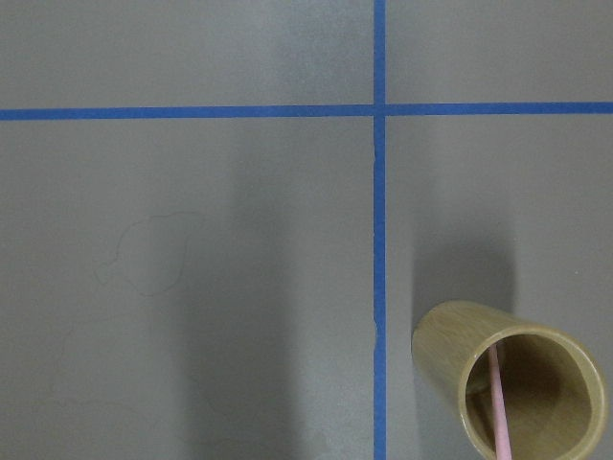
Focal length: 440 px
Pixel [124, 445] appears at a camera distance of 378 mm.
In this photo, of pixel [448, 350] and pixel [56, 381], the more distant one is pixel [56, 381].
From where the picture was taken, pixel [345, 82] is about 387 mm away.
